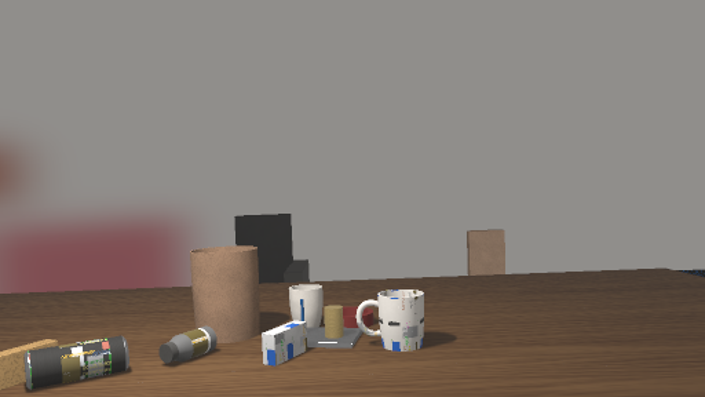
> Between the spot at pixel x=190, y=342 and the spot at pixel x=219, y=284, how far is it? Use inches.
5.0
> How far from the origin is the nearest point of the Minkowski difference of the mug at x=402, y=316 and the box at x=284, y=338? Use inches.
3.3
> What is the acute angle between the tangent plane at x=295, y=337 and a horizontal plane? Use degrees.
90
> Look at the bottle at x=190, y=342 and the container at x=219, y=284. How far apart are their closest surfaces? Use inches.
1.5
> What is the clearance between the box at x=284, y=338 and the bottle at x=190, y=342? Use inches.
4.4
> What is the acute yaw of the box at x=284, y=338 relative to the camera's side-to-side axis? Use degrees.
62
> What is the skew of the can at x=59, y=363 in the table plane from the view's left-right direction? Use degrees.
33
